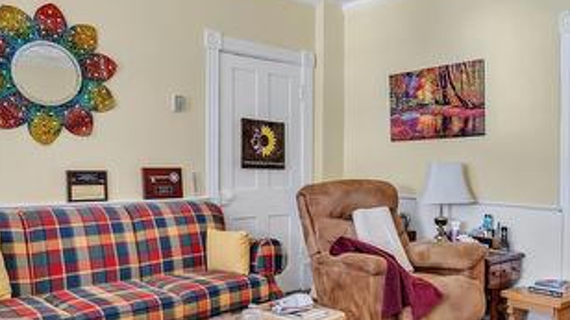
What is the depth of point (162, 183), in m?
3.775
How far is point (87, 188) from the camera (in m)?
3.422
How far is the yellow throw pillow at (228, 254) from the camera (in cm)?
341.8
